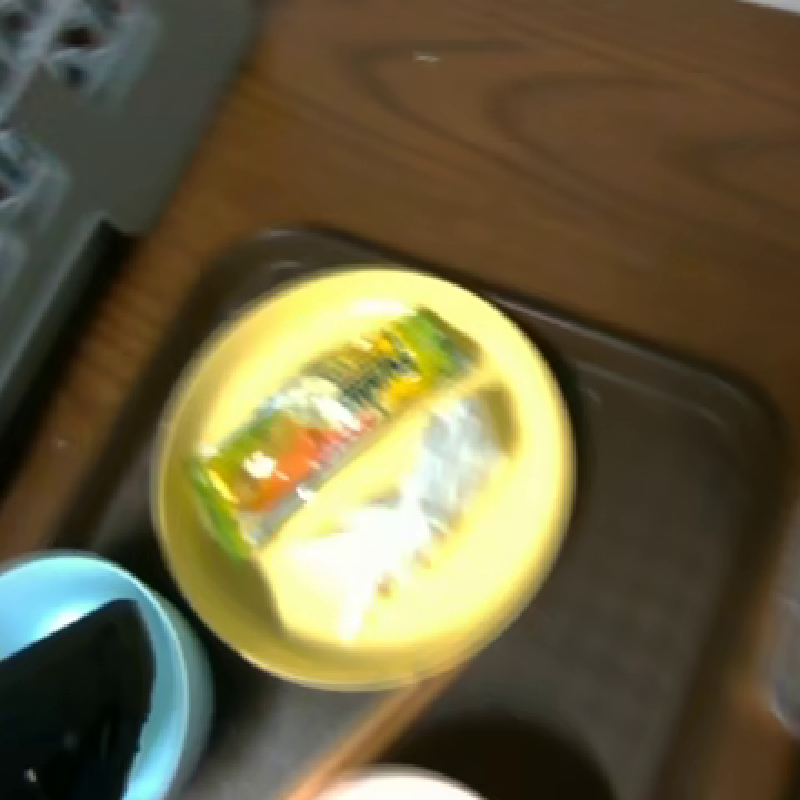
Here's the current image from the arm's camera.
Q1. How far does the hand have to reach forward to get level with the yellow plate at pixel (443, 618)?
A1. 16.4 centimeters in the pointing direction.

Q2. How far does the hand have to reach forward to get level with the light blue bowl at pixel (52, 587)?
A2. 16.4 centimeters in the pointing direction.

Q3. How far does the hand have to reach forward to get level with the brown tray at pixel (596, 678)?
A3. 15.0 centimeters in the pointing direction.

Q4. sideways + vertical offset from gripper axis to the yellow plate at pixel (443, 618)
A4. Move the gripper 1.6 centimeters to the left and 13.9 centimeters down.

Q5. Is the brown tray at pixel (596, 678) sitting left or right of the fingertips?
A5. Right.

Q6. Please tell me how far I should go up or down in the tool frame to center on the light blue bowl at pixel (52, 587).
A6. Move the gripper 12.4 centimeters down.

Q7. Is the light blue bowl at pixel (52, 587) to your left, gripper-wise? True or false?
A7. true

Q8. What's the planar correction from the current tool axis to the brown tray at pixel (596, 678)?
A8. The alignment correction needed for the brown tray at pixel (596, 678) in gripper coordinates is 4.8 centimeters to the right and 15.8 centimeters down.

